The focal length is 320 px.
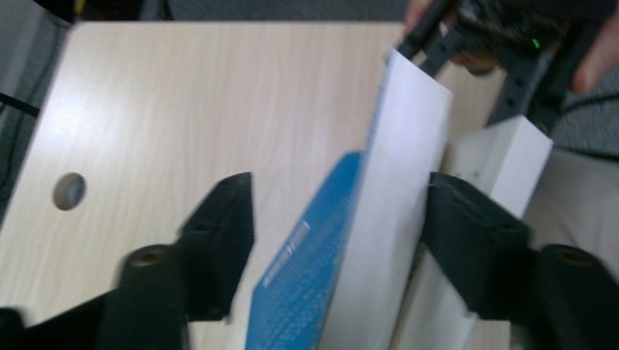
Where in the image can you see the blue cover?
[314,247]

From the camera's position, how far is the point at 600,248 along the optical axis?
0.347 meters

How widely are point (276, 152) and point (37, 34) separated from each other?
1.578m

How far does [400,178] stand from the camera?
0.439 ft

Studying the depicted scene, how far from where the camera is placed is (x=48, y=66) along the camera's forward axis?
1.279 metres

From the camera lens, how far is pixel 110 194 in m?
0.389

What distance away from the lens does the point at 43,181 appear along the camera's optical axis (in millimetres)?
411

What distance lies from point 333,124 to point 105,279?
1.045ft

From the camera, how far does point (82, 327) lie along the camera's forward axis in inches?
2.41

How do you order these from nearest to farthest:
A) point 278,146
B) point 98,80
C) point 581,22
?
1. point 581,22
2. point 278,146
3. point 98,80

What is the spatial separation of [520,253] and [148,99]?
1.460 feet

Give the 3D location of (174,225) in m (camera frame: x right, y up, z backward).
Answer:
(-0.155, -0.059, -0.365)

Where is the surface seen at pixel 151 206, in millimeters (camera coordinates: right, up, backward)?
(-187, -38, -376)

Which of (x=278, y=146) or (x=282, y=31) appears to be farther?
(x=282, y=31)

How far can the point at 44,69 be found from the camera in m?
1.281

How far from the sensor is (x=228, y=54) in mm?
405

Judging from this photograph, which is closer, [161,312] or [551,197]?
[161,312]

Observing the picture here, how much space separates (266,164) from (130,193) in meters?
0.174
